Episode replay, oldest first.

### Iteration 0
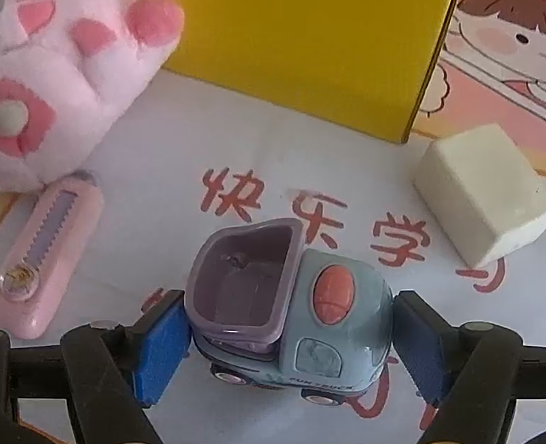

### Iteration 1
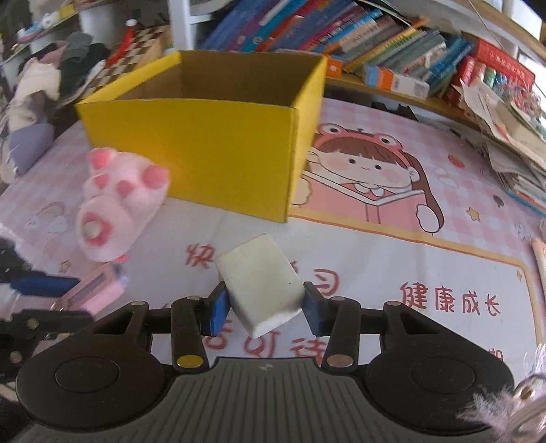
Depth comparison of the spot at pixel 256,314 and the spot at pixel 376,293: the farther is the spot at pixel 376,293.
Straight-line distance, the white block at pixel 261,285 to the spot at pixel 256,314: 0.7 inches.
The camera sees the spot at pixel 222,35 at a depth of 19.2 inches.
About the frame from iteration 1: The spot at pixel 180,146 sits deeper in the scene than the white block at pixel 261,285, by 2.8 inches.
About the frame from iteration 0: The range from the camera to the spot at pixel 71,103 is 7.5 inches.
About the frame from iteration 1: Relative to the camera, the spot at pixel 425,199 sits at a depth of 10.9 inches.
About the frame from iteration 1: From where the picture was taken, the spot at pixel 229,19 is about 17.8 inches away.
